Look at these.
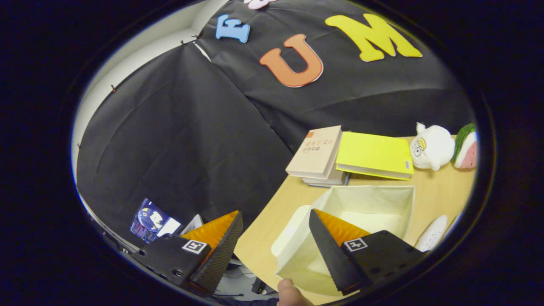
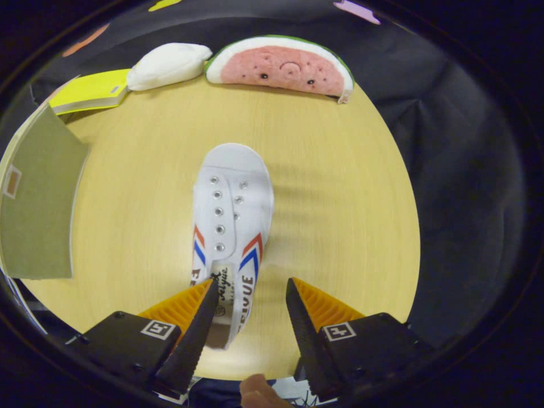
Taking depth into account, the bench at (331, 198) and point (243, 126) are 17.4 centimetres apart.
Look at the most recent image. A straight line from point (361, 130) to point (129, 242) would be 42.9 centimetres long.
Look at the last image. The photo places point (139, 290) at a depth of 13.9 centimetres.
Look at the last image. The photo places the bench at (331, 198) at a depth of 23.2 centimetres.
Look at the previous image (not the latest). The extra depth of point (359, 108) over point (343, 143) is 10.4 centimetres.
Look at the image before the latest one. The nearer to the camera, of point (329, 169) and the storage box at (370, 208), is the storage box at (370, 208).
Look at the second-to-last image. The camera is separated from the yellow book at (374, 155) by 36.3 centimetres.
